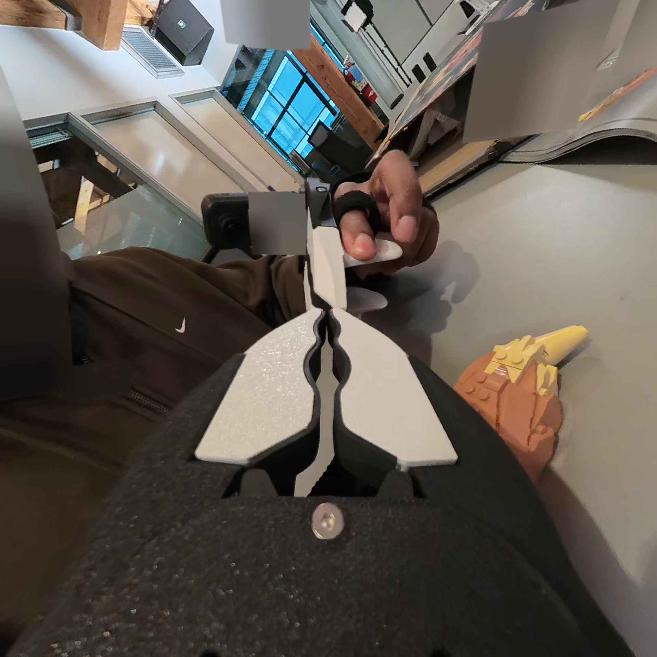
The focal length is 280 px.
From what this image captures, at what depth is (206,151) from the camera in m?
2.85

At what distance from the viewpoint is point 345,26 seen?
4.25 meters

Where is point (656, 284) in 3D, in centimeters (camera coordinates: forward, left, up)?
(12.9, -15.3, 2.1)

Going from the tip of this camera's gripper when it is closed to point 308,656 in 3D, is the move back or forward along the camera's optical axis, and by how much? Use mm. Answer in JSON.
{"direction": "back", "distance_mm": 108}

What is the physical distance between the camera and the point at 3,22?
76.07 inches

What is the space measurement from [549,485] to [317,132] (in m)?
2.83

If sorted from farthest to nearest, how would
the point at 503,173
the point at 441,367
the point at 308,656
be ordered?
1. the point at 503,173
2. the point at 441,367
3. the point at 308,656

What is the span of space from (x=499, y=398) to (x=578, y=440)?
34mm

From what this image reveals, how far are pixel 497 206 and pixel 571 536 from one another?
254 mm

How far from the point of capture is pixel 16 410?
0.23 m

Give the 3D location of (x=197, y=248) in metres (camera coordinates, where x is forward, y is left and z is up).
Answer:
(2.612, 1.237, 0.761)

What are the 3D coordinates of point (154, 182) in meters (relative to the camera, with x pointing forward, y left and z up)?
(2.237, 1.415, 1.182)

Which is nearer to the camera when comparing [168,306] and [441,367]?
[441,367]

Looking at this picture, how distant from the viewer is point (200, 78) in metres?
3.33

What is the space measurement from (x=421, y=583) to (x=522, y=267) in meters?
0.21

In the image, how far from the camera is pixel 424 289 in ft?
0.88

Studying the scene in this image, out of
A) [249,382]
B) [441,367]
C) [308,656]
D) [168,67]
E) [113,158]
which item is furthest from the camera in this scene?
[168,67]

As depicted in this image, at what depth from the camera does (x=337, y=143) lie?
2.16m

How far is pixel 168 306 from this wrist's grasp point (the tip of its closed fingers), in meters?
0.28

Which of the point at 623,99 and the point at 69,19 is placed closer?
the point at 623,99

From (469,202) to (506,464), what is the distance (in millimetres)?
309

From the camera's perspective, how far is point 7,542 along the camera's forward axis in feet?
0.62

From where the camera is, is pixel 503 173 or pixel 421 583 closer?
pixel 421 583

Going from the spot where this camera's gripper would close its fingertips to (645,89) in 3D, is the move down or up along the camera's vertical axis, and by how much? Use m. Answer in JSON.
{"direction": "up", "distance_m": 0.138}

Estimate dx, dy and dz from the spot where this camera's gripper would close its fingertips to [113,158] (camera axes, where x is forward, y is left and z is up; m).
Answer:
(2.043, 1.709, 1.340)

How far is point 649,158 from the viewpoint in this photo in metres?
0.17
